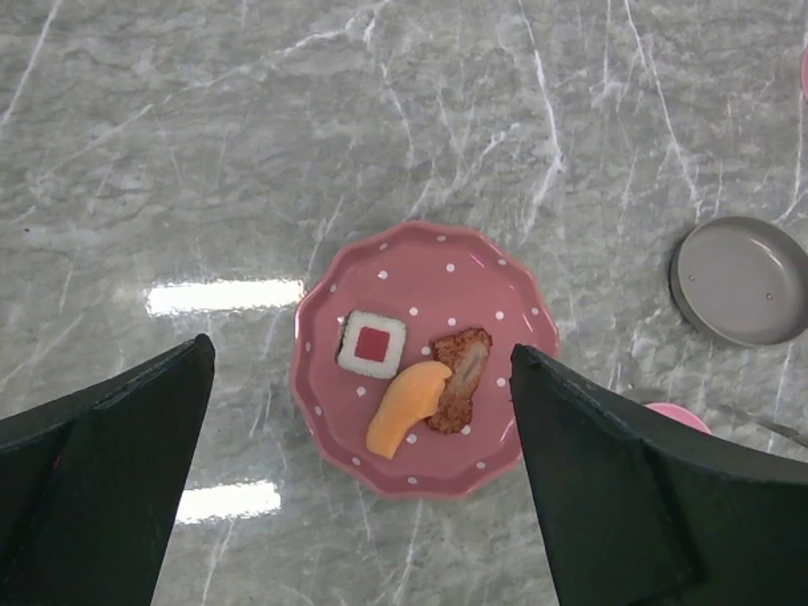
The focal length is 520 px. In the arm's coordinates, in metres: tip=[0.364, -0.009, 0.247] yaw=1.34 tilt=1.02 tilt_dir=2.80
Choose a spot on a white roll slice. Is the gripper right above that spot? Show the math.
White roll slice: pixel (372, 343)
Spot straight below the gripper: (316, 356)
Gap right in the image: about 0.036 m
Gap up in the image: about 0.009 m
Image right, in the arm's axes = (cos(yaw), sin(yaw)) = (cos(1.34), sin(1.34)) = (0.229, 0.973)
Image up, in the arm's axes = (-sin(yaw), cos(yaw)) = (-0.973, 0.229)
Move = gap right * image right + gap up * image up = 0.036 * (0.229, 0.973) + 0.009 * (-0.973, 0.229) = (-0.001, 0.037) m
Target = tip + move = (0.364, -0.009) + (-0.001, 0.037) = (0.363, 0.028) m
Length of the move = sqrt((-0.001)^2 + 0.037^2) = 0.037 m
Lined up (within 0.02 m)? 0.037 >= 0.02, so no
